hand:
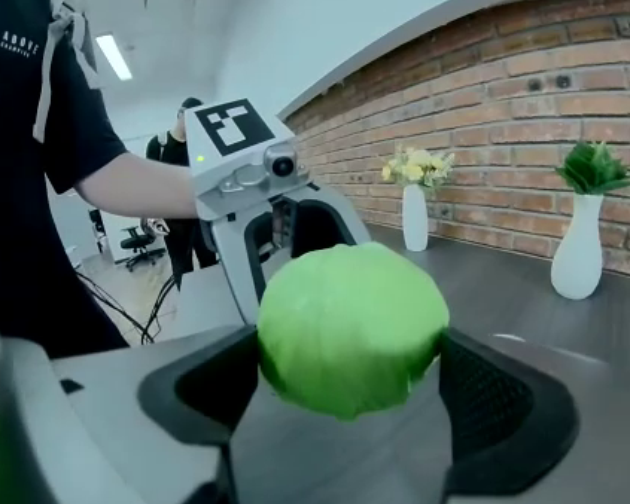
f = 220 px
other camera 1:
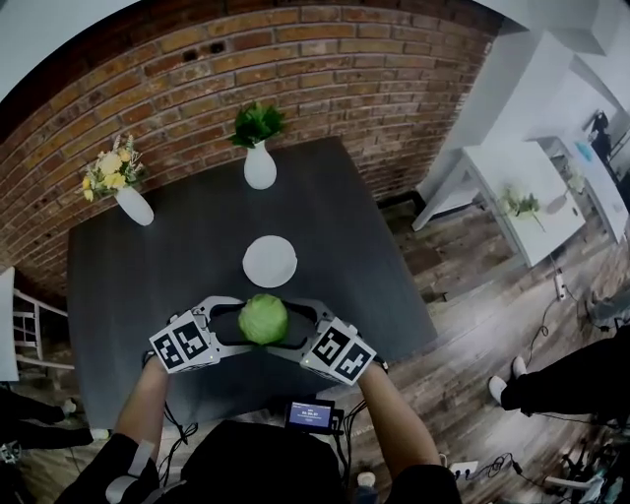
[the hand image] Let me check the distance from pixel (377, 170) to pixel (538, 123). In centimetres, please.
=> Pixel (538, 123) lies at a distance from pixel (377, 170) of about 62.3 cm.
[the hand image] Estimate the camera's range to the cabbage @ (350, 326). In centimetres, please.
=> The cabbage @ (350, 326) has a depth from the camera of 6.1 cm.
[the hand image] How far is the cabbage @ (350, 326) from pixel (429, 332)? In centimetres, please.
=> The real-world distance between the cabbage @ (350, 326) and pixel (429, 332) is approximately 2.6 cm.
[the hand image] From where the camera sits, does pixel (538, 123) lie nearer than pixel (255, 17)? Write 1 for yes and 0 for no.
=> 1
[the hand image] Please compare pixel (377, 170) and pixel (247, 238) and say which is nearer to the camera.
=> Of the two, pixel (377, 170) and pixel (247, 238), the one nearest the camera is pixel (247, 238).
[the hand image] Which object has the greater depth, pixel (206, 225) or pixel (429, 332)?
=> Of pixel (206, 225) and pixel (429, 332), the one with the larger depth is pixel (206, 225).
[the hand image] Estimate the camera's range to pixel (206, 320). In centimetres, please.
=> The z-distance from the camera to pixel (206, 320) is 51.9 cm.
